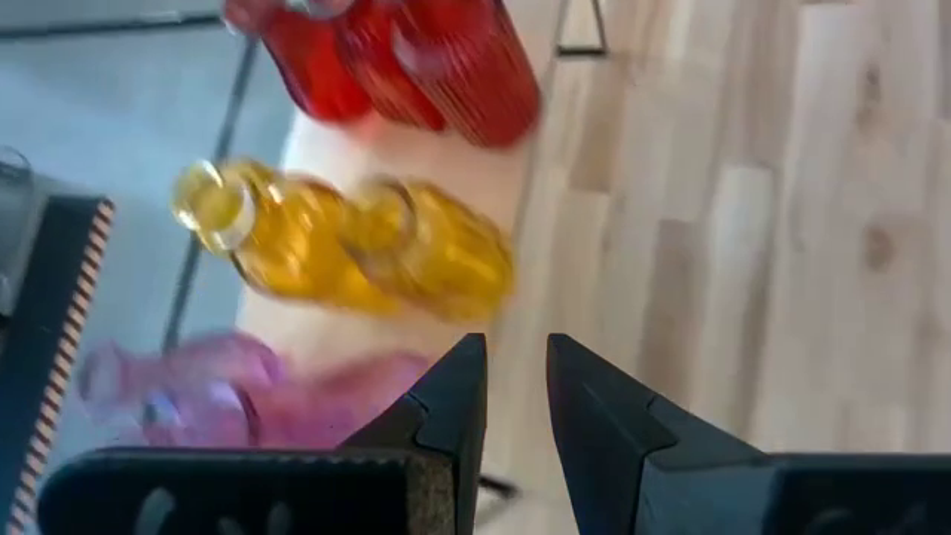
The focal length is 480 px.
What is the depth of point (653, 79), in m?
0.432
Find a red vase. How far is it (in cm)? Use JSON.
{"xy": [461, 52], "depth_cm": 22.7}
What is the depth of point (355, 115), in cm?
33.3
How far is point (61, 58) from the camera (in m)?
2.497
